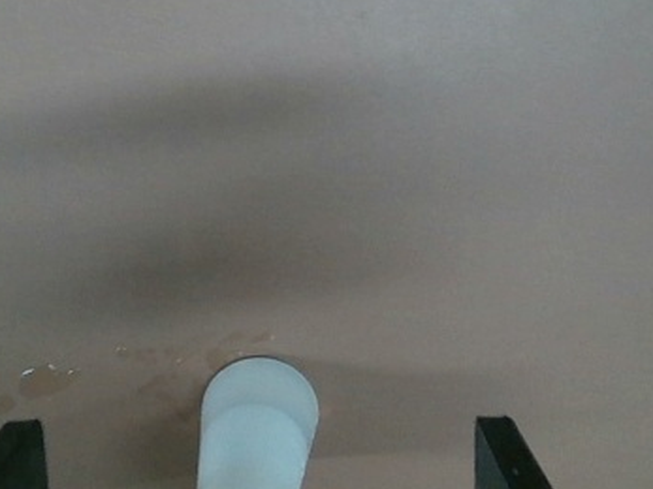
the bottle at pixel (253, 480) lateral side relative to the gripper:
left
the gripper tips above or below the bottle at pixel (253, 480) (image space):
above
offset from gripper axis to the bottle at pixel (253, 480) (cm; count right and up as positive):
-1.4, -10.6
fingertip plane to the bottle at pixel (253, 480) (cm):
16.0
